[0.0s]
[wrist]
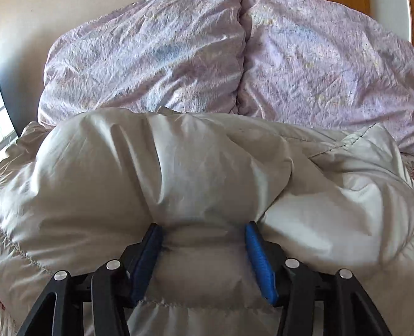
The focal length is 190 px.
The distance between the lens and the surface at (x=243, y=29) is 30.1 centimetres.
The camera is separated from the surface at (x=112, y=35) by 32.3 centimetres.
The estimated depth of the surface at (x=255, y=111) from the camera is 34.1 centimetres.
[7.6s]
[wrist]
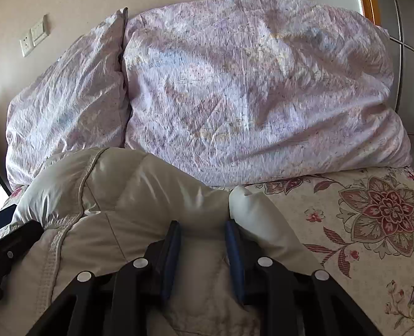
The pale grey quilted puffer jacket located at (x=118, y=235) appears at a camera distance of 10.1 centimetres.
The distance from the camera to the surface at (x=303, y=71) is 21.3 centimetres.
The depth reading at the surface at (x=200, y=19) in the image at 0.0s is 28.4 centimetres.
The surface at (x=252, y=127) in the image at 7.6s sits 26.6 centimetres from the camera.
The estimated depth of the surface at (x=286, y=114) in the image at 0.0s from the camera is 32.5 centimetres.
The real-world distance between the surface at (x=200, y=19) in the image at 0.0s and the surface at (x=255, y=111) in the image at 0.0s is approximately 21.5 centimetres.
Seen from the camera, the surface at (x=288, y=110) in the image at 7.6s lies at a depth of 24.5 centimetres.
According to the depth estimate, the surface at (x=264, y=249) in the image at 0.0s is 8.2 centimetres from the camera.
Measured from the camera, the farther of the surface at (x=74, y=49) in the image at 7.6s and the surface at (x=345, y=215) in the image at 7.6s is the surface at (x=74, y=49) in the image at 7.6s.
